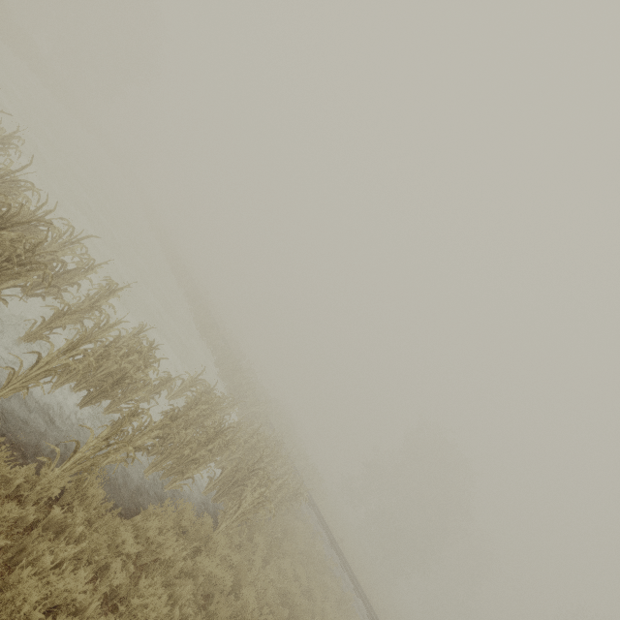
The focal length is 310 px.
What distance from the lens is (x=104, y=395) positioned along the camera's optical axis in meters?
6.34

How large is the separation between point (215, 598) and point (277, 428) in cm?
2307

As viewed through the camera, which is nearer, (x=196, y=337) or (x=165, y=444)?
(x=165, y=444)

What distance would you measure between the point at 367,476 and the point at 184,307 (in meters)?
32.8

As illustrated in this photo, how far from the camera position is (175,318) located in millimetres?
23031

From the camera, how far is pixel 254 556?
851 centimetres

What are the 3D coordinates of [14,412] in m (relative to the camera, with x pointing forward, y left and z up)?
(4.89, 4.67, -1.61)

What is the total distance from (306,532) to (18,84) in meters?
34.7

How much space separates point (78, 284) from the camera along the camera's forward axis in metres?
7.84

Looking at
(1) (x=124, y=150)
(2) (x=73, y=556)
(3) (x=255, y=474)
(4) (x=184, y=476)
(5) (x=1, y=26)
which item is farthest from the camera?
(1) (x=124, y=150)

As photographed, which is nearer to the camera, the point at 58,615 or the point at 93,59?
the point at 58,615

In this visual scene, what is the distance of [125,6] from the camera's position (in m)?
34.8

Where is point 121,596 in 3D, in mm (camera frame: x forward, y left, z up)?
(4297, 2612, -3968)

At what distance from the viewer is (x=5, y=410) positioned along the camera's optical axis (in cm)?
475

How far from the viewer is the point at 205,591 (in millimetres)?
6266

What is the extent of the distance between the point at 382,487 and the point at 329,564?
29061 mm

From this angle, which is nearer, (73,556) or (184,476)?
(73,556)

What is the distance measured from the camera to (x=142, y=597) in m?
4.42

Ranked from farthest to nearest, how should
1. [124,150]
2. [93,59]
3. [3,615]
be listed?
[124,150], [93,59], [3,615]

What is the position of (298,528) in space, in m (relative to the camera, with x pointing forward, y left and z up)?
(14.84, 0.53, -10.46)

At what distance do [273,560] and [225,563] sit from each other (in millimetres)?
3784

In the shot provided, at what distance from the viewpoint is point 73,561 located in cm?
402
